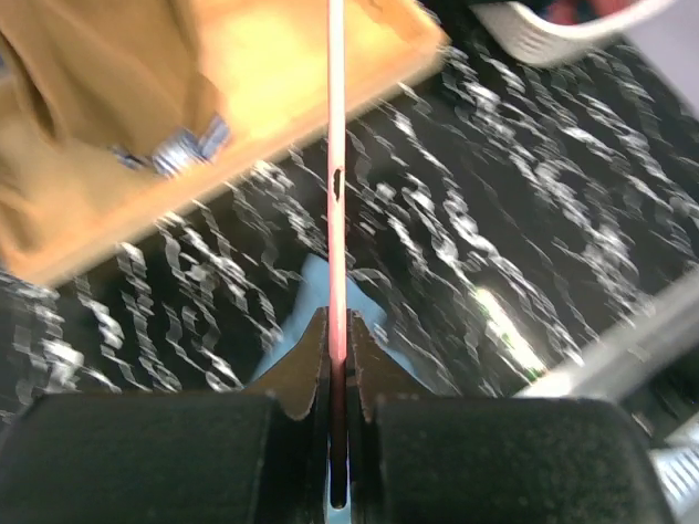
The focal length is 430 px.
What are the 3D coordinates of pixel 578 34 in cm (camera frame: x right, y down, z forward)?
(28.5, -28.2, 53.2)

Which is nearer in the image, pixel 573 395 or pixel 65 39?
pixel 65 39

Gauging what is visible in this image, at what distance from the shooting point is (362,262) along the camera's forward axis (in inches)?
19.92

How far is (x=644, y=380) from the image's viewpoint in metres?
0.48

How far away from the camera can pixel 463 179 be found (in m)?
0.55

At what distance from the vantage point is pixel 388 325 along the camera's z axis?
0.49 meters

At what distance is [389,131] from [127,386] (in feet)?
1.41

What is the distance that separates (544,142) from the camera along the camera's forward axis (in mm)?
576

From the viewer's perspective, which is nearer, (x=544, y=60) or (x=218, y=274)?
(x=218, y=274)

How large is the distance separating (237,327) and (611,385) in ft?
1.40

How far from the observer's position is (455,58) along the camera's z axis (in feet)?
2.00

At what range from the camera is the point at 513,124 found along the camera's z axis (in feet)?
1.91

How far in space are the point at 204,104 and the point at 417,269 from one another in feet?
1.04

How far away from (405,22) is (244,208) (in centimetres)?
33.4

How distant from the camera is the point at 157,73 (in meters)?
0.41

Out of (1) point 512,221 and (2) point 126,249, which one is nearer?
(2) point 126,249

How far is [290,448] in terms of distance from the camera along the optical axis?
46mm

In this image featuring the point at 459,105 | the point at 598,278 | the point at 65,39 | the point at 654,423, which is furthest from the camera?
the point at 459,105

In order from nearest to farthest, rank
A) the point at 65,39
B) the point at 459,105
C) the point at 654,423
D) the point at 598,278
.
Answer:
the point at 65,39
the point at 654,423
the point at 598,278
the point at 459,105

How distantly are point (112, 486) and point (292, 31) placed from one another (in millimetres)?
659

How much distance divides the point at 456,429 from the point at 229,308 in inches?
18.48

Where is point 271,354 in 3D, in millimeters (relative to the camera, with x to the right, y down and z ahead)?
(-84, 100, 466)

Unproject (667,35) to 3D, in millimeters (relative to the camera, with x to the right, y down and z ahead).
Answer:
(456, -324, 616)
